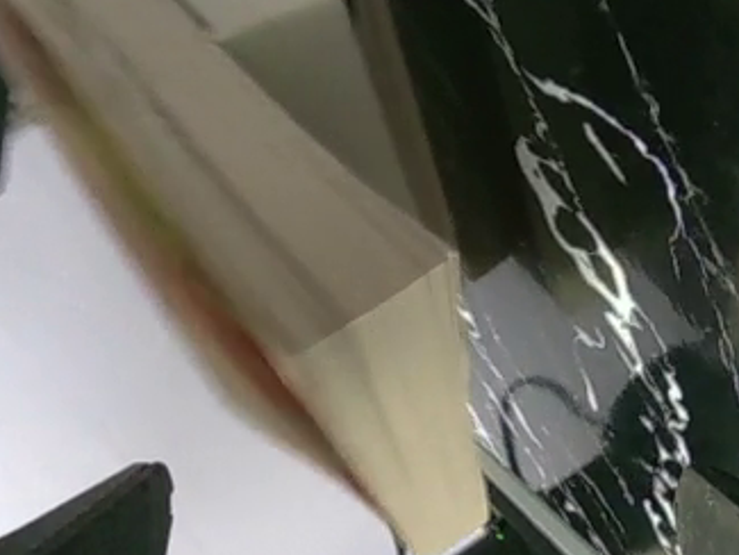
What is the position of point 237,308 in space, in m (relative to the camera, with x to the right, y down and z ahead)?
(-0.021, 0.005, 0.142)

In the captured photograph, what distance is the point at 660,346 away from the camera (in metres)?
0.17

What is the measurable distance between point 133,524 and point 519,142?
104mm

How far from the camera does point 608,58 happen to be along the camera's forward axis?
12.9 cm

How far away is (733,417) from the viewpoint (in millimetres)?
159

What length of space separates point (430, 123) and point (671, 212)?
104mm

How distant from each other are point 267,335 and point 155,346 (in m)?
0.67

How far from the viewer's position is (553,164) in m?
0.17

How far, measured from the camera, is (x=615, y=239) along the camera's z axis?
0.540 ft

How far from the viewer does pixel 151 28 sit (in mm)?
178

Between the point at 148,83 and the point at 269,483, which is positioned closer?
the point at 148,83

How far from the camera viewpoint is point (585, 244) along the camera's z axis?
0.591ft

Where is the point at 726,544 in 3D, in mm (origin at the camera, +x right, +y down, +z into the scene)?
(50, 37, 118)

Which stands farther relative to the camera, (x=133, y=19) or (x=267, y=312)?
(x=133, y=19)

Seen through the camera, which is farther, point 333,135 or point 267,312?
point 333,135

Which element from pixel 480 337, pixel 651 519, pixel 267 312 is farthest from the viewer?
pixel 480 337

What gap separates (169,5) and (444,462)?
0.360ft

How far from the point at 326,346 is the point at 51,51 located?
9.0cm

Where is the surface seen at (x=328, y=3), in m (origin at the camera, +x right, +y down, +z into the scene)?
(-0.008, -0.054, 0.183)

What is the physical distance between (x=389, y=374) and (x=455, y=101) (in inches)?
3.01

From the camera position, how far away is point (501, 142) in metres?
0.19

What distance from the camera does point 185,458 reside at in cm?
80.2

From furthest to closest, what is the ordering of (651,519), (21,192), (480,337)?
(21,192) → (480,337) → (651,519)
